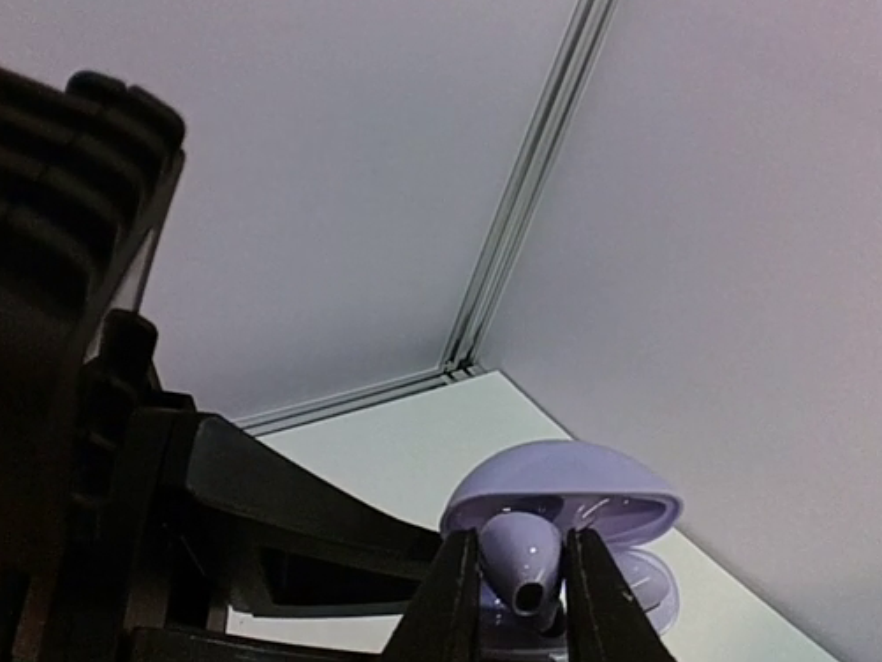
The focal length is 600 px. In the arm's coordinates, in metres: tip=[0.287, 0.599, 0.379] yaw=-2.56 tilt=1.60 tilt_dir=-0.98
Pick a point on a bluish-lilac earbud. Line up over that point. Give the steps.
Bluish-lilac earbud: pixel (523, 564)
Where the gripper would land: (520, 556)
Gap right in the image ≈ -0.001 m
Gap up in the image ≈ -0.004 m
Image right, in the arm's axes = (cos(yaw), sin(yaw)) = (cos(-2.56), sin(-2.56)) = (-0.836, -0.549)
Image up, in the arm's axes = (-sin(yaw), cos(yaw)) = (0.549, -0.836)
Move = gap right × image right + gap up × image up = -0.001 × (-0.836, -0.549) + (-0.004) × (0.549, -0.836) = (-0.001, 0.004) m
Target = tip + move = (0.287, 0.599) + (-0.001, 0.004) = (0.286, 0.603) m
Length of the move = √((-0.001)² + 0.004²) = 0.004 m
Lined up before moving (within 0.02 m)? 0.004 < 0.02, so yes
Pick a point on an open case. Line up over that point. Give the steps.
Open case: pixel (562, 492)
Where the gripper would land: (520, 556)
Gap right in the image ≈ 0.005 m
Gap up in the image ≈ 0.011 m
Image right, in the arm's axes = (cos(yaw), sin(yaw)) = (cos(-2.56), sin(-2.56)) = (-0.836, -0.549)
Image up, in the arm's axes = (-sin(yaw), cos(yaw)) = (0.549, -0.836)
Move = gap right × image right + gap up × image up = 0.005 × (-0.836, -0.549) + 0.011 × (0.549, -0.836) = (0.002, -0.012) m
Target = tip + move = (0.287, 0.599) + (0.002, -0.012) = (0.289, 0.587) m
Length of the move = √(0.002² + (-0.012)²) = 0.012 m
Lined up before moving (within 0.02 m)? 0.012 < 0.02, so yes
